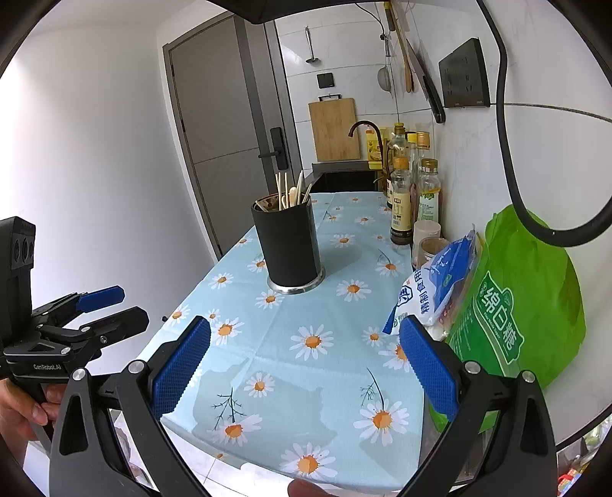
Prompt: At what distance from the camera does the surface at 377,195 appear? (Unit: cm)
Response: 81.6

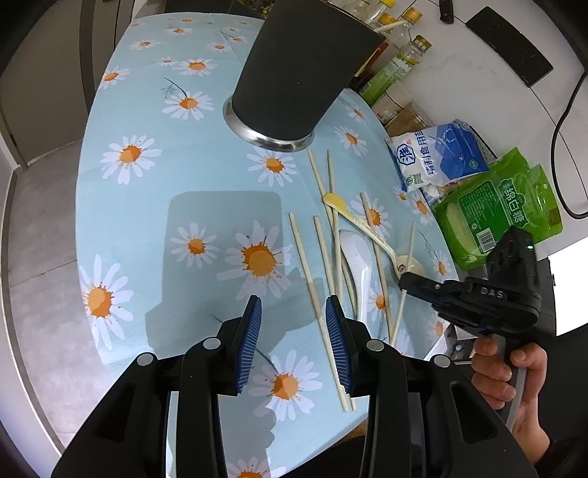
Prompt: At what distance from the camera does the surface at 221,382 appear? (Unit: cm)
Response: 6.6

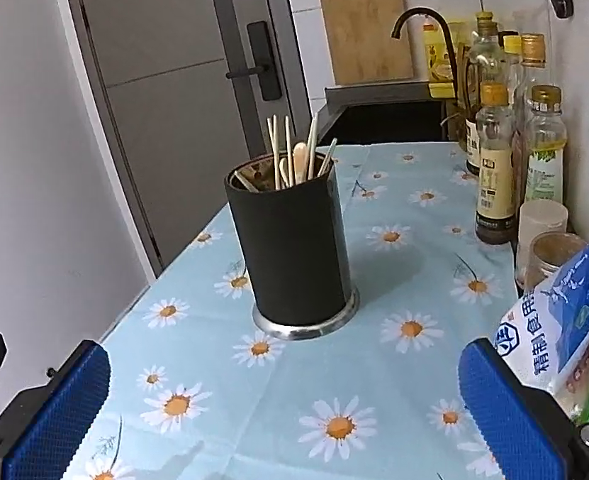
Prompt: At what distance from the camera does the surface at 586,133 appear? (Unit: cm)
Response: 36.3

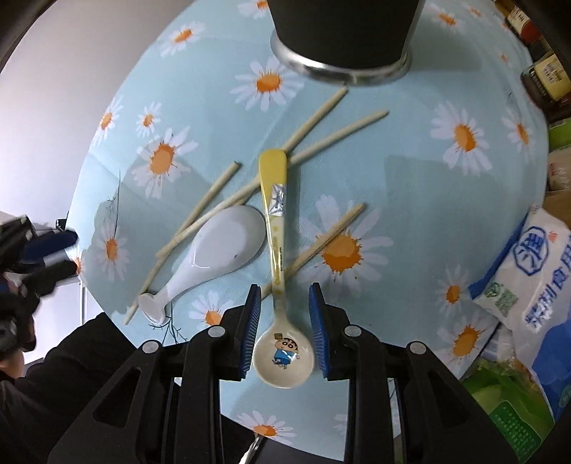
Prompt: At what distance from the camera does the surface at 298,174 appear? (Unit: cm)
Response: 13.4

